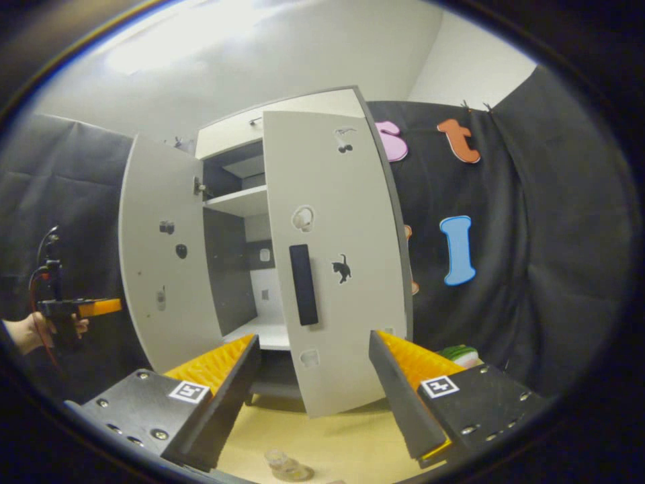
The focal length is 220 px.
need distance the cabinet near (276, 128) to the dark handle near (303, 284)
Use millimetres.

approx. 336 mm

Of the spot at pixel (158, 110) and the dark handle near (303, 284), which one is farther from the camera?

the spot at pixel (158, 110)

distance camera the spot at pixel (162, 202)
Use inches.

approx. 14.3 in

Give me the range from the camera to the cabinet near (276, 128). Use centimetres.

approx. 35.8 cm

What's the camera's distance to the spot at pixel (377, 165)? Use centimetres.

approx. 44.3 cm

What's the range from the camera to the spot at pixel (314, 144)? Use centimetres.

approx. 38.7 cm

